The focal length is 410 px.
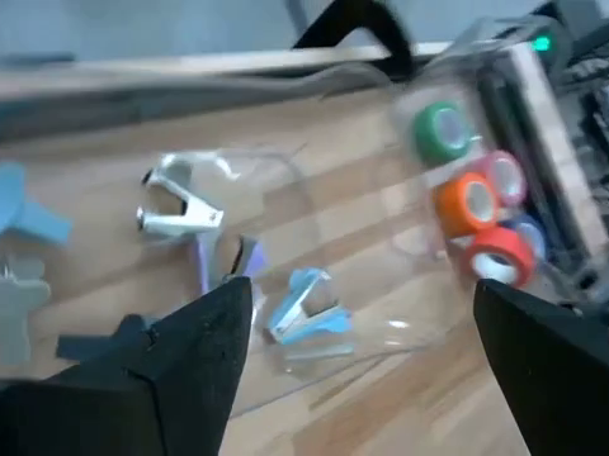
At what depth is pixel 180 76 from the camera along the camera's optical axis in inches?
11.23

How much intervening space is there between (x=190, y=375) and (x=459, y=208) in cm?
36.7

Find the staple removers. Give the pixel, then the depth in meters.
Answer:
[199,217], 0.271 meters

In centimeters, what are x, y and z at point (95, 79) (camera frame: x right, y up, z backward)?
(-12.8, 9.1, -25.8)

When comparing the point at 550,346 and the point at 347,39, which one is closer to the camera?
the point at 550,346

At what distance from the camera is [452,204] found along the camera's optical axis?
1.304 feet

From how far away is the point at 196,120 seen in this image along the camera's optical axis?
30.1cm

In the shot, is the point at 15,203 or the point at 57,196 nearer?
the point at 15,203

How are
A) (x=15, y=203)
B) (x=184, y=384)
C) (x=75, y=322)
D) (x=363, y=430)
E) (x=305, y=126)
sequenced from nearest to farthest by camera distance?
(x=184, y=384) → (x=15, y=203) → (x=75, y=322) → (x=363, y=430) → (x=305, y=126)

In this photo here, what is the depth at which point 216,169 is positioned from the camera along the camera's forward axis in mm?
301

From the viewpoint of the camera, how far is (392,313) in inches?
13.85

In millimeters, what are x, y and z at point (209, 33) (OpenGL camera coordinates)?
(-73, 152, -324)

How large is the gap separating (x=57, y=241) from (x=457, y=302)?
0.336 metres

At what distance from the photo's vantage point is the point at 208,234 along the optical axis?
28.5cm

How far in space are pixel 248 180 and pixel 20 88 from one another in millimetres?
144

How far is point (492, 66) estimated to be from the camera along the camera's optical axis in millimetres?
485

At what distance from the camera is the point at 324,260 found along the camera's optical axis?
1.081ft

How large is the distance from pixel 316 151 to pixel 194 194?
0.115 m
